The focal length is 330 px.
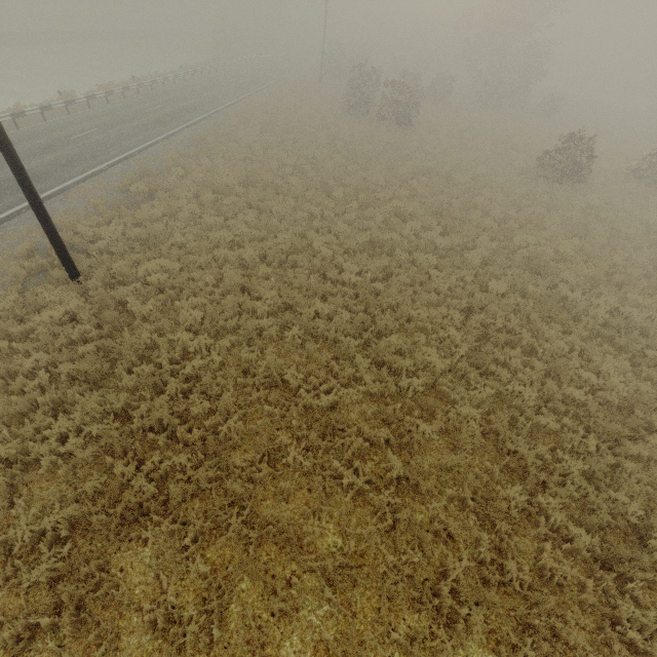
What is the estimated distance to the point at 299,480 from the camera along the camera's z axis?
640cm

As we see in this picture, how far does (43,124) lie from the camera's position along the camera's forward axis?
19.6 metres

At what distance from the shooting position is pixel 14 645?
14.6ft

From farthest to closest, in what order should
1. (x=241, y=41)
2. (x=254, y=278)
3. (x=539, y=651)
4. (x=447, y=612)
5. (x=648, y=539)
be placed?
(x=241, y=41), (x=254, y=278), (x=648, y=539), (x=447, y=612), (x=539, y=651)

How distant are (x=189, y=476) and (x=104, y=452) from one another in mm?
1816

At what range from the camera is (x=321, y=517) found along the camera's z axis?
5.87m

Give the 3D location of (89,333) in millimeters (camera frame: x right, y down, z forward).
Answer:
(-6193, 120, 8523)

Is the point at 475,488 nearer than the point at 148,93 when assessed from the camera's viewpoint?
Yes

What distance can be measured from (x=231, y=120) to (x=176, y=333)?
2120cm

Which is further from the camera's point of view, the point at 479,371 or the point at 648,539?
the point at 479,371

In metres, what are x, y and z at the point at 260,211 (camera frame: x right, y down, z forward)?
(-3.02, -5.15, 14.52)

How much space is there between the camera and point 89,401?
6629mm

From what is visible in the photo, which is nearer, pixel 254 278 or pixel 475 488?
pixel 475 488

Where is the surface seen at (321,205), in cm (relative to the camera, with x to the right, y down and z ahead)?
(-30, -553, 1482)

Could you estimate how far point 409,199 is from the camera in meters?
16.1

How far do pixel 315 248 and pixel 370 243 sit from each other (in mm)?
2343

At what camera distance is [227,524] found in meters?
5.60

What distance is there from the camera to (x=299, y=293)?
984 centimetres

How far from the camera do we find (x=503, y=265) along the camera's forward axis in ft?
39.6

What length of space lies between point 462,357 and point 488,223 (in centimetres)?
814

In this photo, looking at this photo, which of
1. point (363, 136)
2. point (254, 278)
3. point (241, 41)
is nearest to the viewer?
point (254, 278)
